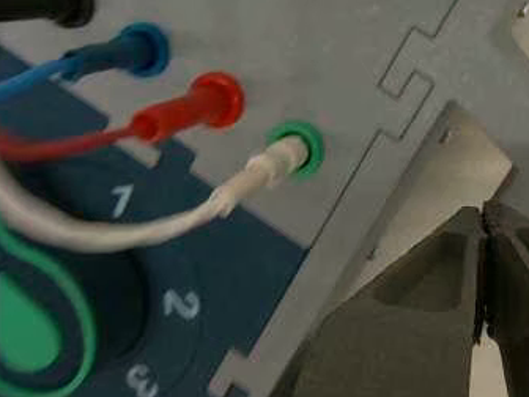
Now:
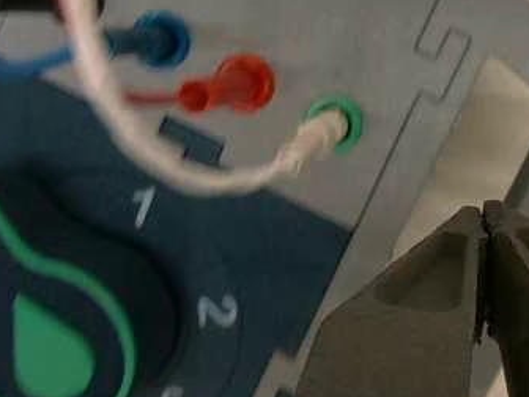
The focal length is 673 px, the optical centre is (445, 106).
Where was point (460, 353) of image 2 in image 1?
on the gripper
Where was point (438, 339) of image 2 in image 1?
on the gripper
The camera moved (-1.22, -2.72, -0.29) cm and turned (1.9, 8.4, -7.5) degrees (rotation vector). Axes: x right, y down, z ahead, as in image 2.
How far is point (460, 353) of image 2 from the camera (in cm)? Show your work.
Match in image 1: it moves with the camera, so can't triangulate
Depth by eye ≈ 7.4 cm
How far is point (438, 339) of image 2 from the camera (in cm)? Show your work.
Match in image 1: it moves with the camera, so can't triangulate
Depth by eye ≈ 7.7 cm
